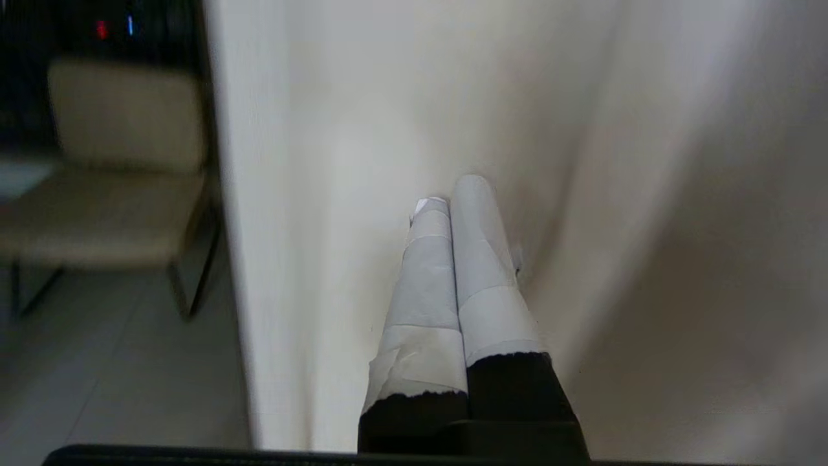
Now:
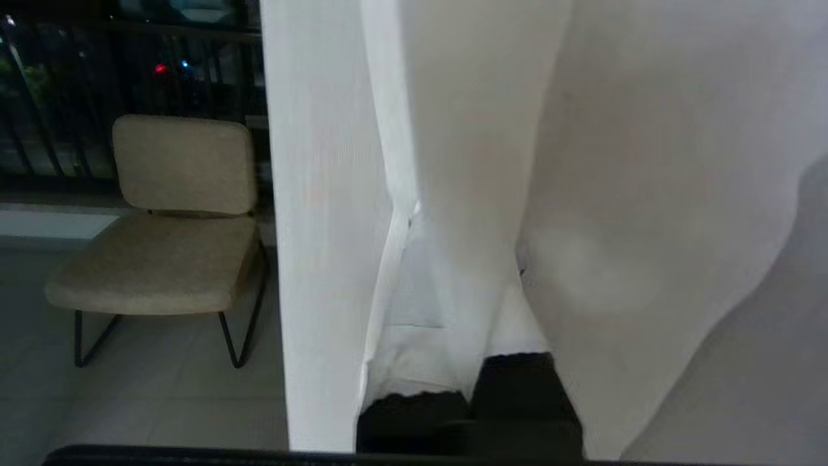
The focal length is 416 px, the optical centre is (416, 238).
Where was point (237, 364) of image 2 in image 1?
[187, 315]
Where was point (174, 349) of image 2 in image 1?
[121, 301]
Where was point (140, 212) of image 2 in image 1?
[78, 163]
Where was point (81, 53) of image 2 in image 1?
out of view
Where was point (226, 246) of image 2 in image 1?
[174, 198]
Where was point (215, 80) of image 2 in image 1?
[160, 30]
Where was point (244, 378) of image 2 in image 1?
[194, 328]
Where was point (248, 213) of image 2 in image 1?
[197, 168]
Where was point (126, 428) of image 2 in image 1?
[71, 376]
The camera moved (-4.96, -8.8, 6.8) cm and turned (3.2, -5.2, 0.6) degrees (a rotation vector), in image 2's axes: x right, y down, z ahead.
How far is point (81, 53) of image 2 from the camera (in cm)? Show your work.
Match in image 1: out of view, so can't triangulate
Depth ≈ 168.0 cm
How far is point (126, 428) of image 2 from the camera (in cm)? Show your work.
Match in image 1: (71, 376)
Lens distortion: small
Without the rotation = (71, 376) rotated by (-3.2, 5.2, -0.6) degrees = (126, 395)
Disparity in y = 395 - 428 = -33 px
Pixels from centre = 395 - 238 = 157 px
Depth = (focal length · move down - pixels from centre · move ahead) / disparity = (416 · (-8.8) - 157 · 6.8) / (-33) = (-3660.8 - 1067.6) / (-33) = -4728.4 / (-33) = 143.3 cm
